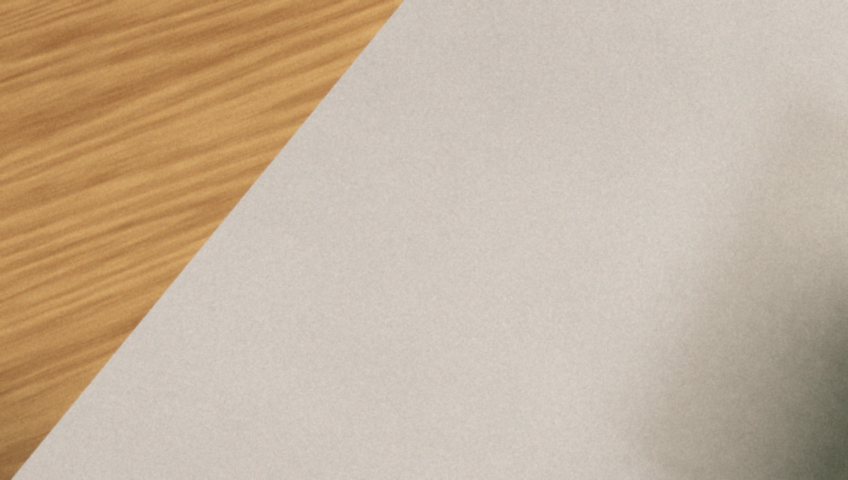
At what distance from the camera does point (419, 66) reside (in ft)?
1.609

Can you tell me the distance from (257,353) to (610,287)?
5.7 cm

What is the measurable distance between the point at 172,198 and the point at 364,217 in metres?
0.641

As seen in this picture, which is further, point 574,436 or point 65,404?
point 65,404

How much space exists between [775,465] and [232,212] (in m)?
0.089

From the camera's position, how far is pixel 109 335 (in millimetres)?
1077

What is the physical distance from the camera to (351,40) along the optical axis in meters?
1.162

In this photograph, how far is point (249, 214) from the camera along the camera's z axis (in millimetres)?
470

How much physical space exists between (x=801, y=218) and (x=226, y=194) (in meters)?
0.636

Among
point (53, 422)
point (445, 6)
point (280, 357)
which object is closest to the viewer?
point (280, 357)

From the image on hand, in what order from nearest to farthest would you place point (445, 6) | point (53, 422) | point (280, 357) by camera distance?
point (280, 357) → point (445, 6) → point (53, 422)

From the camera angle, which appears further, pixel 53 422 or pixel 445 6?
pixel 53 422

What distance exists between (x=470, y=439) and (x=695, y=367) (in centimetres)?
3.9

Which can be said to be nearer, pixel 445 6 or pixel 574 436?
pixel 574 436

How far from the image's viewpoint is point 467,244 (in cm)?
47.6

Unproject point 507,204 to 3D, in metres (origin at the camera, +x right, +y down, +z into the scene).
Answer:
(0.013, -0.005, 0.482)

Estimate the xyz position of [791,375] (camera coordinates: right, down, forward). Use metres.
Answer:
(0.055, 0.020, 0.478)

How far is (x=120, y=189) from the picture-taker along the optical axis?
3.631 feet

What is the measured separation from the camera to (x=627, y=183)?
1.604 feet

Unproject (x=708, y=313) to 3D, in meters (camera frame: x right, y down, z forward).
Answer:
(0.043, 0.011, 0.480)

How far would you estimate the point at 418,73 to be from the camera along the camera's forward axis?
0.490 meters

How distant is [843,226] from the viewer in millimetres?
494
